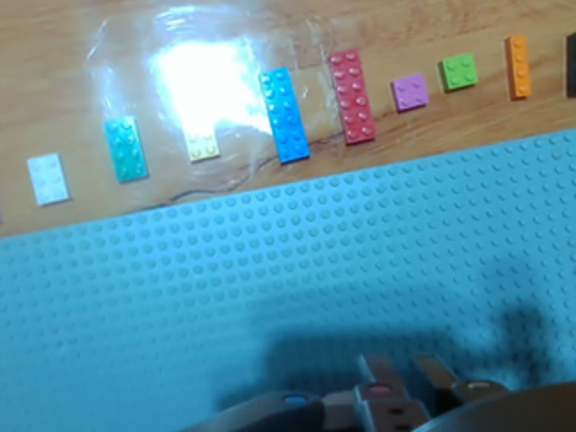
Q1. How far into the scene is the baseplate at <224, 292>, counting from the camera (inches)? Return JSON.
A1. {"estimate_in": 16.8}

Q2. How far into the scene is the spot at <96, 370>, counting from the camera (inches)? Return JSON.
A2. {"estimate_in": 16.7}

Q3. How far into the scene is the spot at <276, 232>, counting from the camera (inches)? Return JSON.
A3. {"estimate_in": 16.9}

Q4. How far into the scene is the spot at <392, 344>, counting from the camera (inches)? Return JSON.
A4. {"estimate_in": 17.1}

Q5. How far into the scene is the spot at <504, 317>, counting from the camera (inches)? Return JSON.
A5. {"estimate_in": 17.2}

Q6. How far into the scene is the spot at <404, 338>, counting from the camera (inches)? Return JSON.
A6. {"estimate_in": 17.1}

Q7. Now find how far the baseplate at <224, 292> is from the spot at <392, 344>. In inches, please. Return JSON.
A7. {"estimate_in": 3.7}

